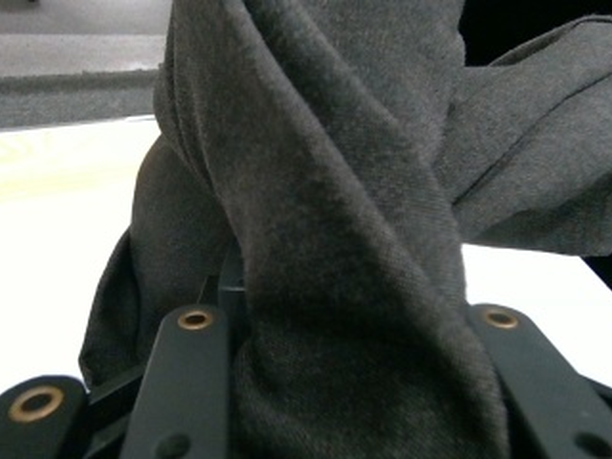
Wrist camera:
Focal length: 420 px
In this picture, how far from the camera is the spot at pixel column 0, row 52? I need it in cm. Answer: 114.7
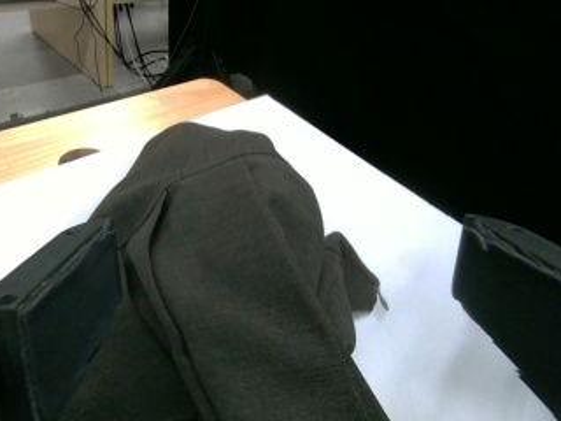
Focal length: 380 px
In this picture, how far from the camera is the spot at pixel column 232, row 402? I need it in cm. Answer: 11.8
